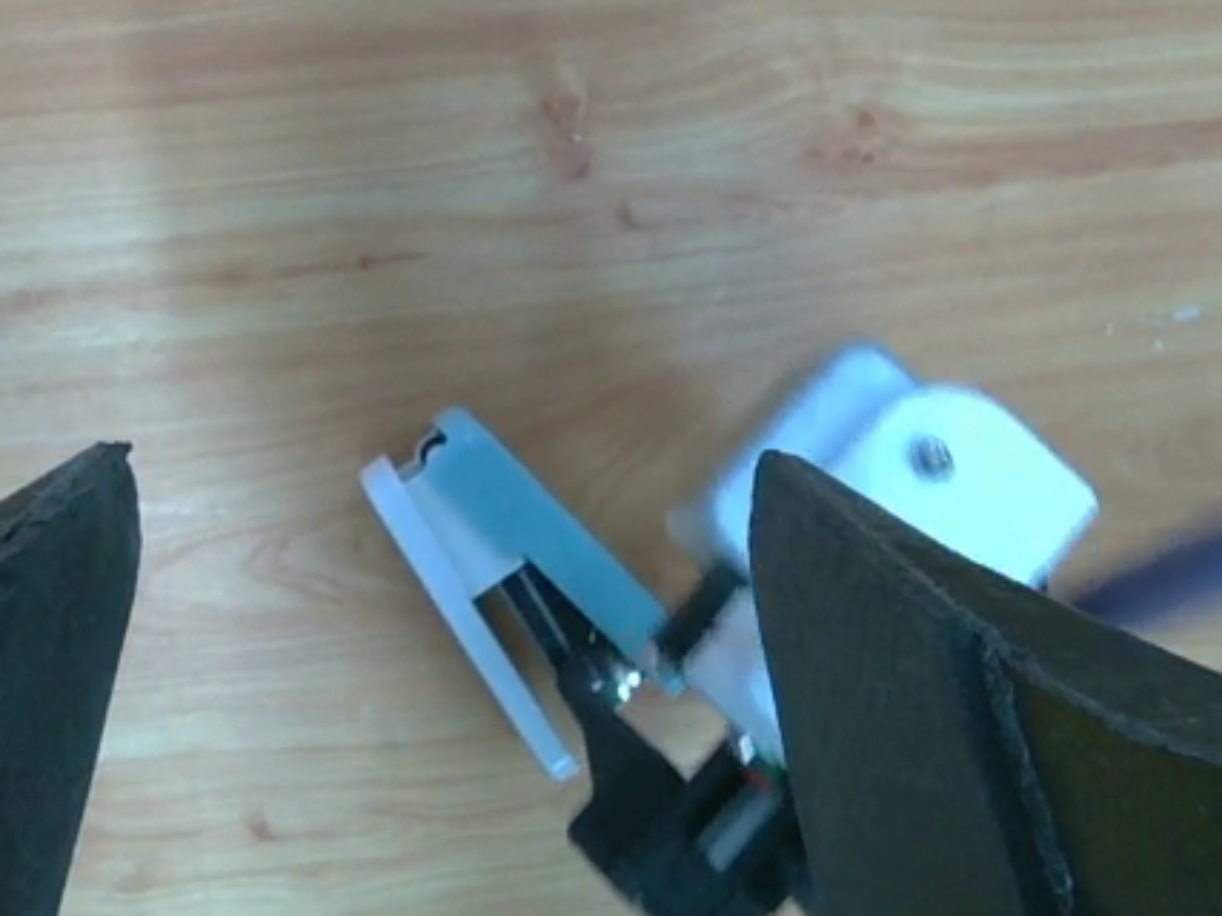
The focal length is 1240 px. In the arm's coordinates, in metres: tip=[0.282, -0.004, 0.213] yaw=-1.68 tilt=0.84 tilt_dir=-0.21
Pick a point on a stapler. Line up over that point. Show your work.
Stapler: at (685, 834)
Where the gripper would land: (358, 346)
Gap right in the picture ~ 0.052 m
Gap up in the picture ~ -0.076 m
Picture right, in the arm's axes = (cos(yaw), sin(yaw)) = (cos(-1.68), sin(-1.68)) = (-0.109, -0.994)
Picture up, in the arm's axes = (-sin(yaw), cos(yaw)) = (0.994, -0.109)
Move = gap right * picture right + gap up * picture up = 0.052 * (-0.109, -0.994) + (-0.076) * (0.994, -0.109) = (-0.081, -0.043) m
New position = tip + move = (0.282, -0.004) + (-0.081, -0.043) = (0.201, -0.047) m
Length of the move = sqrt((-0.081)**2 + (-0.043)**2) = 0.092 m
Lined up already (within 0.02 m)? 0.092 >= 0.02, so no
